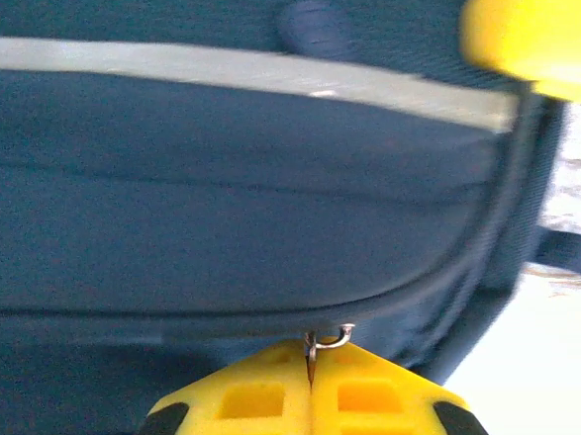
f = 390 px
From the viewpoint of this photo, pixel (307, 403) is 6.3 cm away.
In this photo, of pixel (442, 398) and pixel (578, 432), the more distant one is pixel (578, 432).
The camera sees pixel (294, 392) at a depth of 6.7 cm.
Pixel (249, 363) has a depth from the camera of 7.8 cm.
Relative to the camera, pixel (362, 353) sits at a depth of 8.1 cm.
From the lens, pixel (507, 322) is about 22.0 cm away.
